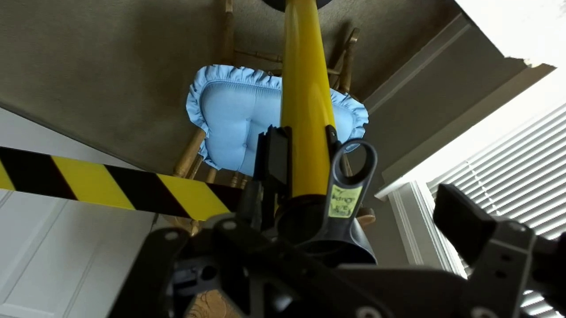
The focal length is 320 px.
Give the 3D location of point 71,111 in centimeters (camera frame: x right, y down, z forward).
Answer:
(-93.5, -21.5, 142.2)

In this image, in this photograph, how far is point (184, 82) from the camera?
132.2 cm

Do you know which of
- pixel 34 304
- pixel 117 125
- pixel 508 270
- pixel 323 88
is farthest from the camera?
pixel 117 125

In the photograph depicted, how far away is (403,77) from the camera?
1.26 metres

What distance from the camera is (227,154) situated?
3.345ft

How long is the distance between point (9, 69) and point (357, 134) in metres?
1.37

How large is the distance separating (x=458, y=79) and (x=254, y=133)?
663mm

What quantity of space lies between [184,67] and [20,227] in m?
0.85

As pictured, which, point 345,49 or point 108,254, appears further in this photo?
point 108,254

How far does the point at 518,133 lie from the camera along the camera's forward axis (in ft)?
2.72

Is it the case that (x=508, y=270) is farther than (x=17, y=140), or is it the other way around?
(x=17, y=140)

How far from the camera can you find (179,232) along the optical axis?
10.9 centimetres

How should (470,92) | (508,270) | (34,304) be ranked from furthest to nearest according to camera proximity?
(34,304) > (470,92) > (508,270)

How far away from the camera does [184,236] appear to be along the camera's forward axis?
0.11 meters

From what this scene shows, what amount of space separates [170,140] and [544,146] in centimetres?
139.6

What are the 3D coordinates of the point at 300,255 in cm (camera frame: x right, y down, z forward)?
(0.4, 2.7, 9.2)

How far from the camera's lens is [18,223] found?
1197mm

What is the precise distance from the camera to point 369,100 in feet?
4.50

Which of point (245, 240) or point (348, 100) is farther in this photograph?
point (348, 100)

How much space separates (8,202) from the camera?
1.21 metres

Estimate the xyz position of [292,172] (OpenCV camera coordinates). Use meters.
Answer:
(0.006, 0.011, 0.275)

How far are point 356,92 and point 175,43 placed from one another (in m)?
0.74

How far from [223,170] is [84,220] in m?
0.68
